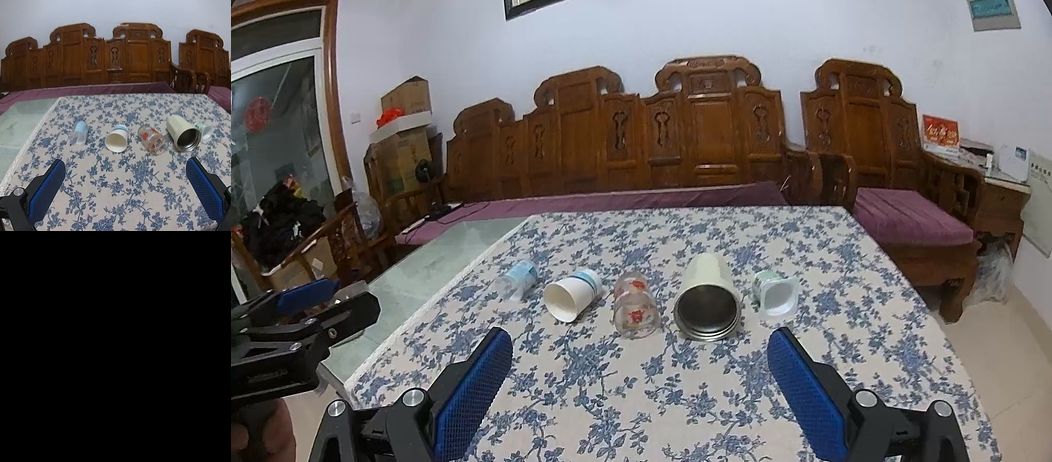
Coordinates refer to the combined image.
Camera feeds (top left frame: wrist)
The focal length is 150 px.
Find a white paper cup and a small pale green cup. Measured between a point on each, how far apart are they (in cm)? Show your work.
White paper cup: at (117, 138), depth ≈ 45.5 cm
Small pale green cup: at (204, 129), depth ≈ 49.7 cm
Offset in the image plane ≈ 31.6 cm
Depth offset = 49.7 - 45.5 = 4.2 cm
Distance = sqrt(offset in the image plane^2 + depth offset^2) = sqrt(31.6^2 + 4.2^2) = 31.9 cm
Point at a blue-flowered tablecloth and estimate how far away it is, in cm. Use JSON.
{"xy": [126, 190], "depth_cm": 34.2}
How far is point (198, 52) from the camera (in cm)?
144.6
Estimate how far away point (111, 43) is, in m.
1.415
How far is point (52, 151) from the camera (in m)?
0.458
